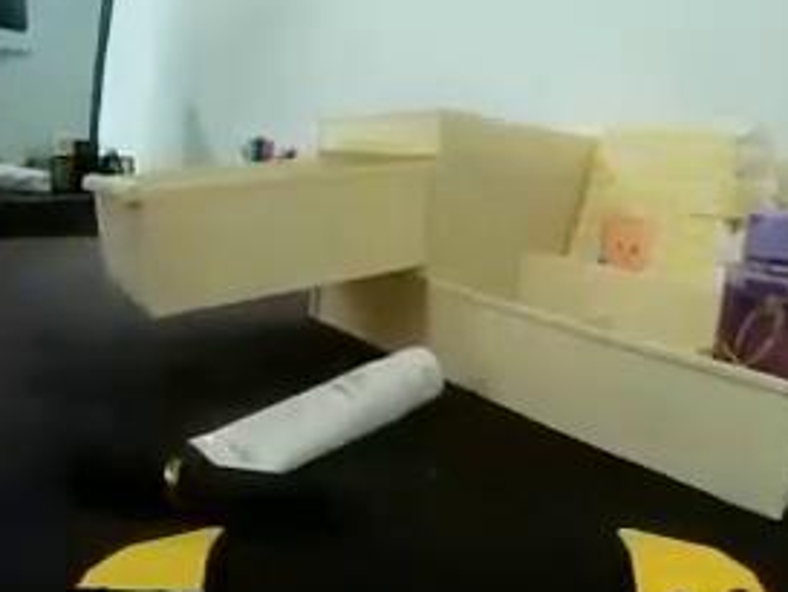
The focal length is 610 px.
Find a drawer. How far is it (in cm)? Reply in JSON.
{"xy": [194, 238], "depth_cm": 24.9}
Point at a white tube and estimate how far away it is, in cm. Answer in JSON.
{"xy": [298, 431], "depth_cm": 22.8}
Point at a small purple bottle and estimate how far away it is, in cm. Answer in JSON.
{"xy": [766, 304], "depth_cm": 21.9}
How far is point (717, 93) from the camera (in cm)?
40.0
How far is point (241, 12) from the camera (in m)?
1.046
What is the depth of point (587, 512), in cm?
20.0
